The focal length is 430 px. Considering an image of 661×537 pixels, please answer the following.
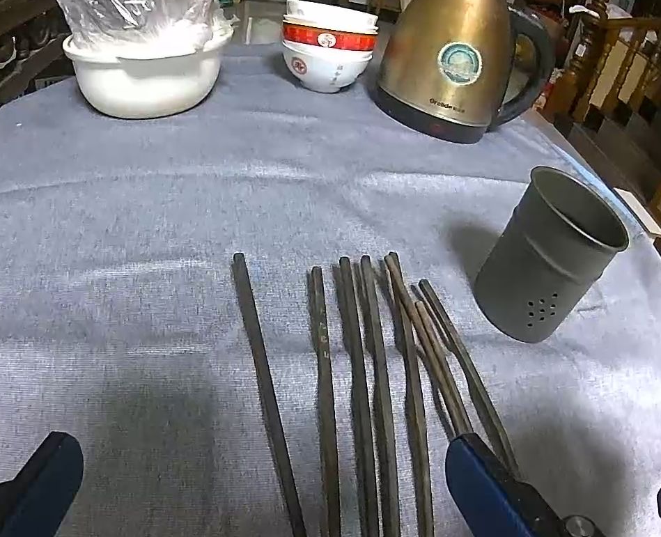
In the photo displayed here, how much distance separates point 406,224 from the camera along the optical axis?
320 mm

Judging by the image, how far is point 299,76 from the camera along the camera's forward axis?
465 millimetres

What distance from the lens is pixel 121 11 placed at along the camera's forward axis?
282mm

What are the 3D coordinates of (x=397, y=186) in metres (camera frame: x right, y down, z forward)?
(0.058, -0.070, 0.357)

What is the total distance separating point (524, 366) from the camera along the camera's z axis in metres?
0.248

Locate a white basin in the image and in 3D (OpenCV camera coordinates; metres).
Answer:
(148, 73), at (-0.153, -0.178, 0.328)

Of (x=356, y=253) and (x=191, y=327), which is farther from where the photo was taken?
(x=356, y=253)

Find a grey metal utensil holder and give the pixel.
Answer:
(551,258)

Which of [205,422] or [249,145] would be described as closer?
[205,422]

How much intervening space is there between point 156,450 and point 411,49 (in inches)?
17.00

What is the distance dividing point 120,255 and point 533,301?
0.246 meters

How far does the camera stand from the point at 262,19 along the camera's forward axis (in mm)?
3192

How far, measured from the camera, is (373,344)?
0.759 ft

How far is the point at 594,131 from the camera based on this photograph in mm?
2544

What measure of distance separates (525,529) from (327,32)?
0.463m

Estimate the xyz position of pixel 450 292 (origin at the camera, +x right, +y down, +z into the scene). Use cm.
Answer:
(8.0, 1.4, 27.9)

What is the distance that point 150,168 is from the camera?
0.308 metres

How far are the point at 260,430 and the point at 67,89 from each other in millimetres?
442

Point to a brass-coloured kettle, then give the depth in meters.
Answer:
(454, 52), 0.398 meters

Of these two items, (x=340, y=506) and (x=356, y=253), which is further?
(x=356, y=253)
